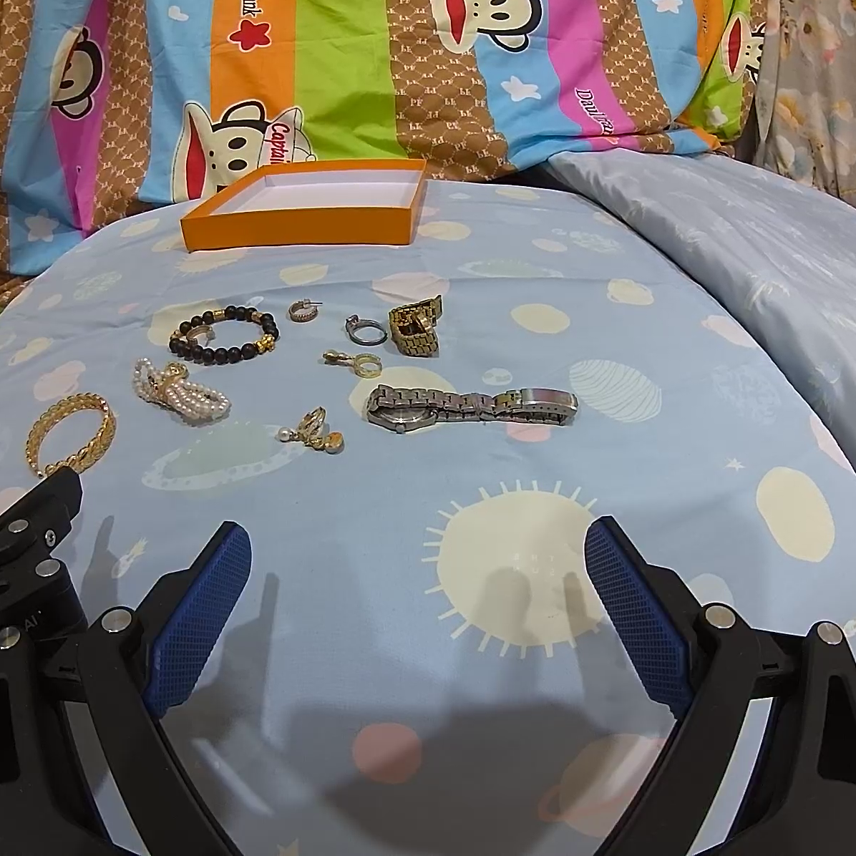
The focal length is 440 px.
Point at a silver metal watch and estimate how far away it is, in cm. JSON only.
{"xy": [394, 408], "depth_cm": 19.2}
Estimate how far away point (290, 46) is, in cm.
49.0
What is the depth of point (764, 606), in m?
0.117
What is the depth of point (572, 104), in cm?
57.8
